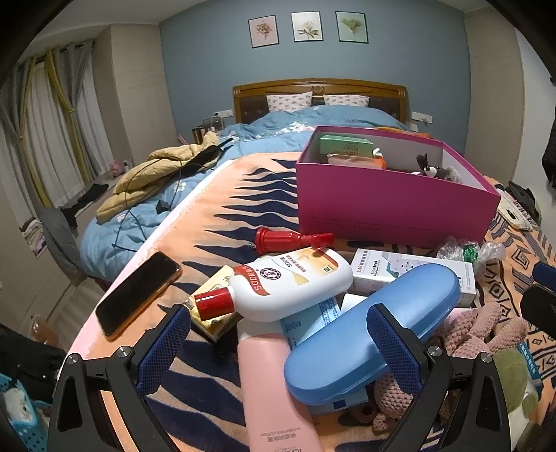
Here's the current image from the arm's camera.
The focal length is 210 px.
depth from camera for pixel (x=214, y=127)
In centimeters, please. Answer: about 208.1 centimetres
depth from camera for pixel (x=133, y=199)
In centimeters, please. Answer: about 71.8 centimetres
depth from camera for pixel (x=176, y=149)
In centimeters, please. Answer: about 83.5 centimetres
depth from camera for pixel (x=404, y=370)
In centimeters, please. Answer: about 6.4 centimetres
